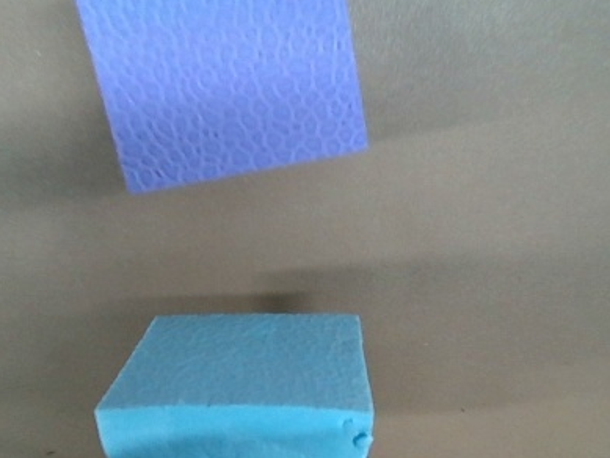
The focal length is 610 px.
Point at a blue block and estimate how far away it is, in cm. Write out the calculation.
Position in the image: (214, 10)
Edge pixels: (93, 60), (346, 12)
Apparent span = sqrt((346 - 93)^2 + (60 - 12)^2) = 258 px
True span: about 6.1 cm
Depth = focal length * true span / apparent span = 610 * 6.1 / 258 = 14.4 cm
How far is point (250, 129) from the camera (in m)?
0.147
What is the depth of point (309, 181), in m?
0.208
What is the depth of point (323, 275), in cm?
21.9
